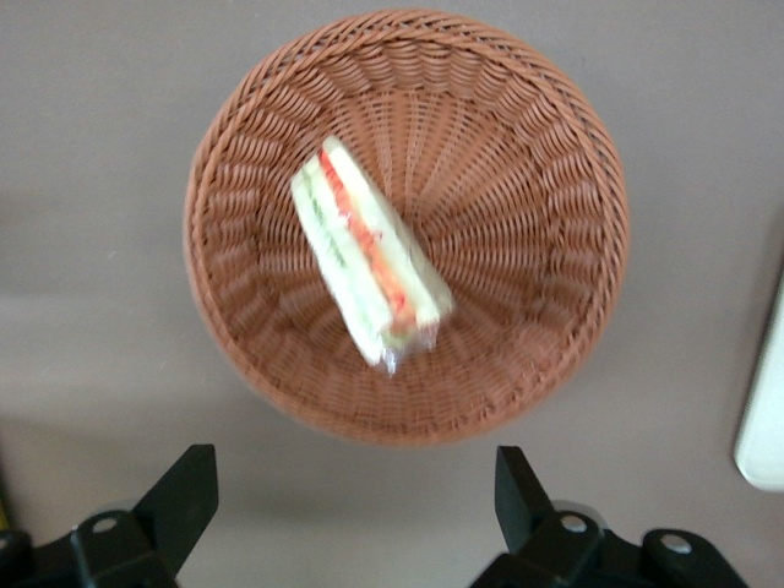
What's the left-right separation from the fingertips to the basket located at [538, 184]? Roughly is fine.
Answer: 12 centimeters right
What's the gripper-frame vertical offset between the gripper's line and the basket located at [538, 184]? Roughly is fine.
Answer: 10 centimeters up
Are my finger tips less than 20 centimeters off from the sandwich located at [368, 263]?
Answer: yes
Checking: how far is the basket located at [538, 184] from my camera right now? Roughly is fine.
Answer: 34 centimeters
